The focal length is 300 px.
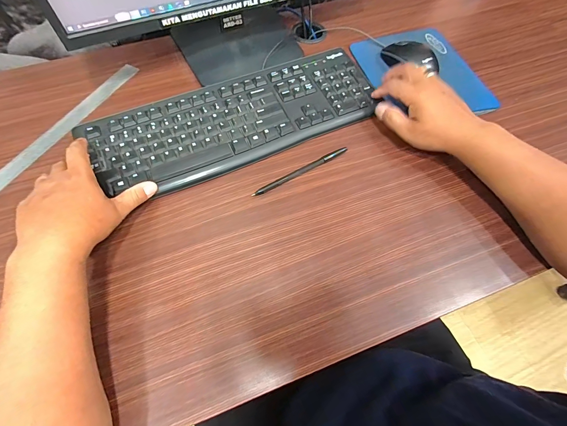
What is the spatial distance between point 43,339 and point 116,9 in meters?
0.408

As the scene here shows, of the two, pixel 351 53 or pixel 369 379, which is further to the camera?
pixel 351 53

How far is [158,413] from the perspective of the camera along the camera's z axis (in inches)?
11.49

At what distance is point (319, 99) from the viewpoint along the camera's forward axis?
0.461 m

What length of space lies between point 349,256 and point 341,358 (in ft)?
0.370

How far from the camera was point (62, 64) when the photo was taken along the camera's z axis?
530 mm

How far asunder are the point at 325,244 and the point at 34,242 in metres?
0.294

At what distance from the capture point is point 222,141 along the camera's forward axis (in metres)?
0.423

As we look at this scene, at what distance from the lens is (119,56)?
0.541 m

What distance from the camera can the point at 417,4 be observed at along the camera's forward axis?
2.172 ft

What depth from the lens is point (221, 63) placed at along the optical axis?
0.512 m

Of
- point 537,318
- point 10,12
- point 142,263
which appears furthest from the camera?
point 537,318

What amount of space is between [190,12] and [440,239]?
47.2 centimetres

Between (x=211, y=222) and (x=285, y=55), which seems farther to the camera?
(x=285, y=55)

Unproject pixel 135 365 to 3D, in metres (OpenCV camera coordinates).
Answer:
(-0.153, 0.158, 0.313)

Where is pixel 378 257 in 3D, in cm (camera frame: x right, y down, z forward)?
(11.5, 5.3, 36.7)

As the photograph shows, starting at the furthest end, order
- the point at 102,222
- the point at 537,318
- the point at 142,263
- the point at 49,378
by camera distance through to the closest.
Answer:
the point at 537,318, the point at 142,263, the point at 102,222, the point at 49,378

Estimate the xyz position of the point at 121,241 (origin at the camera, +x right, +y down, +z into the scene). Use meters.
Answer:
(-0.199, 0.035, 0.372)

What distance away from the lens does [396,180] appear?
0.422 meters

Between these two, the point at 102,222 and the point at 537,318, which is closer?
the point at 102,222

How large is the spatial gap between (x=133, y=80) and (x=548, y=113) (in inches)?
26.29

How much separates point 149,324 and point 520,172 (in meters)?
0.453

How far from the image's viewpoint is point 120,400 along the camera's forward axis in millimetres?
298
